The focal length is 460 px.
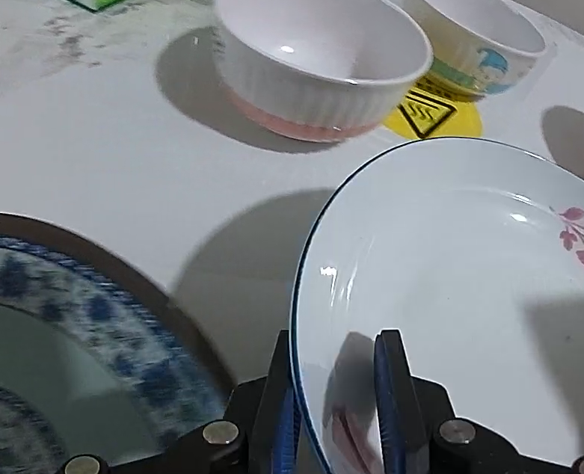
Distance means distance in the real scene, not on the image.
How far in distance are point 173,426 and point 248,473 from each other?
0.240 feet

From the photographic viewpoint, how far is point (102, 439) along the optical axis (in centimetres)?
13.4

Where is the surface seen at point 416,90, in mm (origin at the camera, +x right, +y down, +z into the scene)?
(87, -104, 307)

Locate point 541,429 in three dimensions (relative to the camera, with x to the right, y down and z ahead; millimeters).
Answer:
(83, 67, 131)

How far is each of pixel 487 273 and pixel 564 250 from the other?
0.141 feet

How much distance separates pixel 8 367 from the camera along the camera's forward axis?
5.30 inches

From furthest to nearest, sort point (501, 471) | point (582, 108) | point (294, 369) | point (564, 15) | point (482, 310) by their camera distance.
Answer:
point (564, 15)
point (582, 108)
point (482, 310)
point (294, 369)
point (501, 471)

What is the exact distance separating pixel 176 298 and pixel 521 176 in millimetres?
148

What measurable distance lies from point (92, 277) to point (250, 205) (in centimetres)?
8.8

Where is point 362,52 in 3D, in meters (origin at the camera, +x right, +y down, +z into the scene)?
(0.041, -0.113, 0.264)

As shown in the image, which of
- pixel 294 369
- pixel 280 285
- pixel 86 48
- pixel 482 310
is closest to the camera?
pixel 294 369

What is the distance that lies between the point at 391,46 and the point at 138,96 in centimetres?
14.8

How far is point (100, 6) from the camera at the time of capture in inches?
10.98

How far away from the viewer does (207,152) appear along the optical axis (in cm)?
22.8

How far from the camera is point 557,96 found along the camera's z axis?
0.37 m

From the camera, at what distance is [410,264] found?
15.2 cm

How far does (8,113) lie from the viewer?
214mm

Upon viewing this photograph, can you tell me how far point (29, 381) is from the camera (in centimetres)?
13.5

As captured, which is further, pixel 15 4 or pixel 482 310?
pixel 15 4

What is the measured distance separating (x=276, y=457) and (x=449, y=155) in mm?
125

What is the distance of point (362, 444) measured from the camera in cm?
11.1

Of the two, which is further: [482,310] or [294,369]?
[482,310]

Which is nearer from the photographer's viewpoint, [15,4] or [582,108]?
[15,4]
